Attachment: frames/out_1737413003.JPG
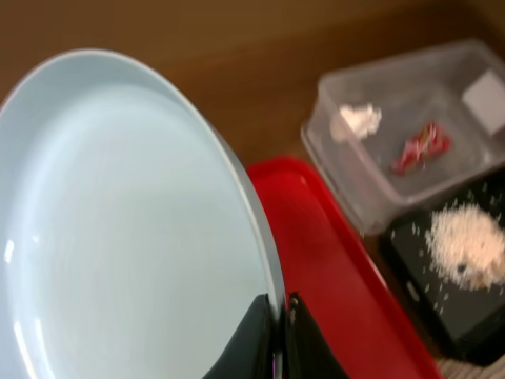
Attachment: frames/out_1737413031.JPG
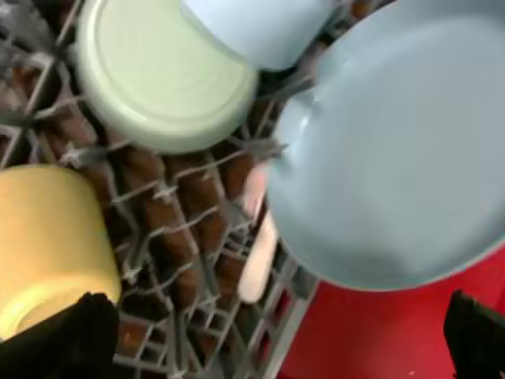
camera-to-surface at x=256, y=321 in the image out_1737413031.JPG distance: 27.0 cm.
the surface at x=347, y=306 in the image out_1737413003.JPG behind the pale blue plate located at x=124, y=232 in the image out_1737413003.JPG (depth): 23.3 cm.
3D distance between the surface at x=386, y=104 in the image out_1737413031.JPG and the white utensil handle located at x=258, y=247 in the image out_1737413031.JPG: 14.6 cm.
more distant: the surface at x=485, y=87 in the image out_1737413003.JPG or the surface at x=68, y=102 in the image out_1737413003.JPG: The surface at x=485, y=87 in the image out_1737413003.JPG.
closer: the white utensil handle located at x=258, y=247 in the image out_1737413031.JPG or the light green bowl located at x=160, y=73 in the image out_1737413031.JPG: The light green bowl.
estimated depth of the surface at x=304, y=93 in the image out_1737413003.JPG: 53.3 cm.
